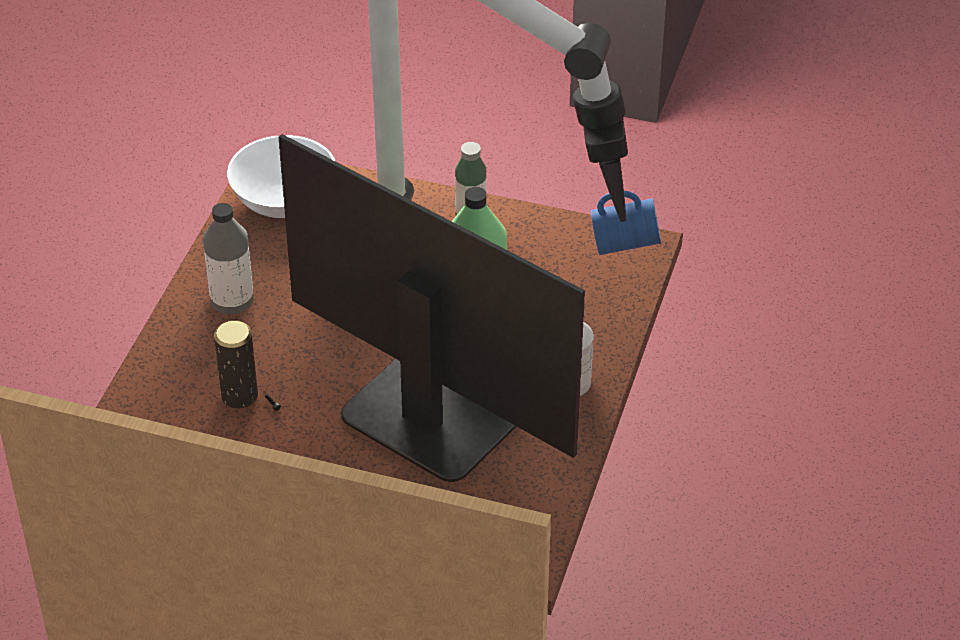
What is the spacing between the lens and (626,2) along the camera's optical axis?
14.435 ft

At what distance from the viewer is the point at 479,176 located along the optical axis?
3336mm

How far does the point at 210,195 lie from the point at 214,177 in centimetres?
5.6

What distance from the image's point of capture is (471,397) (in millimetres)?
3009

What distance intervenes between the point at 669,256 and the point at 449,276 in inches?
23.07

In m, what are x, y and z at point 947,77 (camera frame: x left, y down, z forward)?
(-1.019, -0.529, 4.709)

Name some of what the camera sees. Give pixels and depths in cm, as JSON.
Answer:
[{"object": "monitor", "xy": [434, 317], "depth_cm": 292.3}, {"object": "bottle", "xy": [228, 262], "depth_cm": 318.8}]

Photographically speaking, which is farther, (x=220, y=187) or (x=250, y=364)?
(x=220, y=187)

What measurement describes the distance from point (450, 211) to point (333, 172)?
54.6 cm

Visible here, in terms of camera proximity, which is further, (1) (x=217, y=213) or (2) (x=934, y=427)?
(2) (x=934, y=427)

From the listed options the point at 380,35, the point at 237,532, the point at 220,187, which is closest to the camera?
the point at 237,532

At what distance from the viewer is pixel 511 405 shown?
2.959 meters

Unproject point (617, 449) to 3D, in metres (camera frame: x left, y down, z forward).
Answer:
(-0.251, 0.236, 3.937)

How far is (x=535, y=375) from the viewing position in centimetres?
288.3

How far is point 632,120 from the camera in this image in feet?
15.105

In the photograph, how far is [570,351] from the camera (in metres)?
2.804

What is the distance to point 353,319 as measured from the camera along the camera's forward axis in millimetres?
3082

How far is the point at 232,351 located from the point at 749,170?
1750mm
